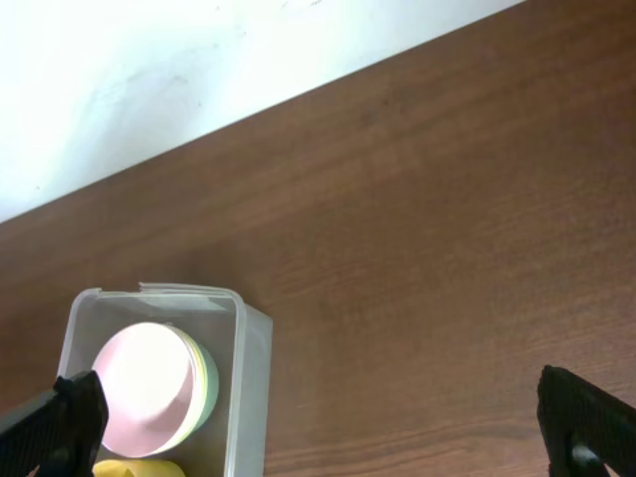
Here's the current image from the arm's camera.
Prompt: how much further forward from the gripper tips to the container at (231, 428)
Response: 177 mm

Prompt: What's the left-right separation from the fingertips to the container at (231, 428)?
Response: 66 mm left

